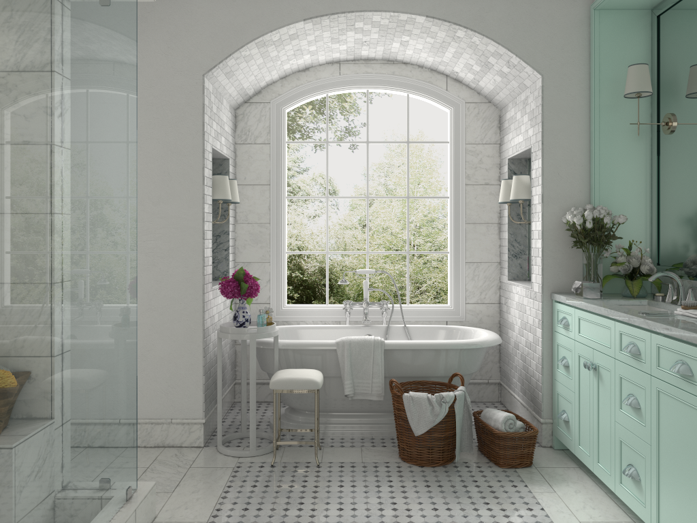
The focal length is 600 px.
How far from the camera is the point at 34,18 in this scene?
219 cm

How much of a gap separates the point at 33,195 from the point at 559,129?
3586 millimetres

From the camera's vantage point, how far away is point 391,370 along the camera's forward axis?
464cm

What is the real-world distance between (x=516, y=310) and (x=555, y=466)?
1396mm

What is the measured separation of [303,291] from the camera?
10762 mm

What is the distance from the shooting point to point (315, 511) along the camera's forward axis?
11.2 ft

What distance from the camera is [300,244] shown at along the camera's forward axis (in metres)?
10.8

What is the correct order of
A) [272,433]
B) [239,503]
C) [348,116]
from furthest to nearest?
[348,116] → [272,433] → [239,503]

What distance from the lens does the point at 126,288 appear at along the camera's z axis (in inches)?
122

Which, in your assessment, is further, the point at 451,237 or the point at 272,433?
the point at 451,237

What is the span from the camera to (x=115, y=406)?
9.68ft

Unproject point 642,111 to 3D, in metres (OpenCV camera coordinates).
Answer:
(2.14, -0.91, 4.40)

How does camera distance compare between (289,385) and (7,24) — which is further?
(289,385)

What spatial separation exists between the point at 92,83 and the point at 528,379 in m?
3.77

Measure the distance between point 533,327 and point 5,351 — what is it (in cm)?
370

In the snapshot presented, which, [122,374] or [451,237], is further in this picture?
[451,237]

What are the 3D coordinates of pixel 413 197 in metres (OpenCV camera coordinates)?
(0.61, -0.36, 5.69)

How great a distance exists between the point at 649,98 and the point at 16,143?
162 inches

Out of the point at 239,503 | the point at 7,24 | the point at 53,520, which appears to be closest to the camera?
the point at 7,24

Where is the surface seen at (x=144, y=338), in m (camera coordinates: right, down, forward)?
(-1.51, 0.76, 4.46)

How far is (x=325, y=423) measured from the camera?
474 cm

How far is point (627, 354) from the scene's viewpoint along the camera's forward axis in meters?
3.25

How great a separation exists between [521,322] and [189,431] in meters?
2.75
